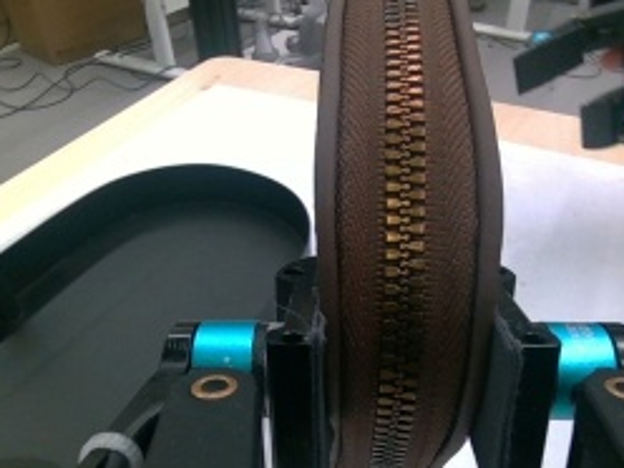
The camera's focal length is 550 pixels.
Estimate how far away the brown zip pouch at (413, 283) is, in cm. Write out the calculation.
Actual size ≈ 2.8 cm
Opposite edges: (318, 283), (499, 283)
Size in the image = 499 - 318 = 181 px
Distance = focal length * actual size / size in the image = 550 * 2.8 / 181 = 8.5 cm
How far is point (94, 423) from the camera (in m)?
0.26
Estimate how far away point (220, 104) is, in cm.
50.6
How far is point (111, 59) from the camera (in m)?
2.23
